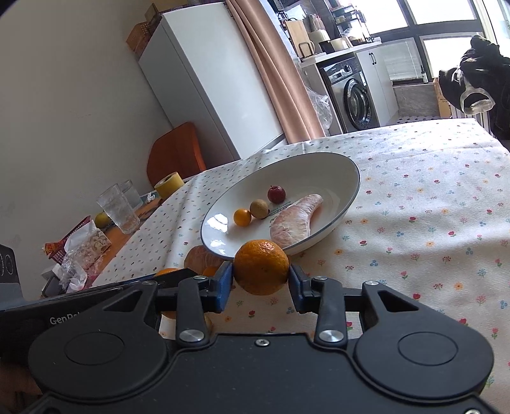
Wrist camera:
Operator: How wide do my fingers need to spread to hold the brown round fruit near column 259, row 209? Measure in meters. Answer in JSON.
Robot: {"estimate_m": 0.025}
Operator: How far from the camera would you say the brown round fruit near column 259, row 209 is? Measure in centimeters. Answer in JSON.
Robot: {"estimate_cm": 30.3}
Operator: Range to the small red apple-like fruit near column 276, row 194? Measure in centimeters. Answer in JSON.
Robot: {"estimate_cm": 31.9}
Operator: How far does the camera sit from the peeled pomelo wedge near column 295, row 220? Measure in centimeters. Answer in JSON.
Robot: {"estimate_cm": 24.5}
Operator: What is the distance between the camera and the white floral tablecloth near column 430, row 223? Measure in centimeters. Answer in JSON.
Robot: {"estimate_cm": 18.1}
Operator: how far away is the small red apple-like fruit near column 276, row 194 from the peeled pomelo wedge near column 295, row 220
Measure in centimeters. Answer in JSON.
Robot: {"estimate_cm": 8.3}
